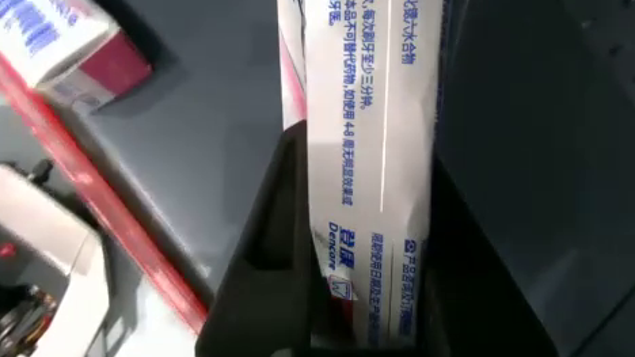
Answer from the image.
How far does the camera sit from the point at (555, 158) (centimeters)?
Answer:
29.5
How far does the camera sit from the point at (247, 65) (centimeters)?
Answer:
25.5
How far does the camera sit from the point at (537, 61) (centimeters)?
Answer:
29.4
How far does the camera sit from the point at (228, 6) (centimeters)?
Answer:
25.6
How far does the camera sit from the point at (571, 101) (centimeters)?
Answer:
29.7
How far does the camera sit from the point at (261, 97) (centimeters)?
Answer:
25.6
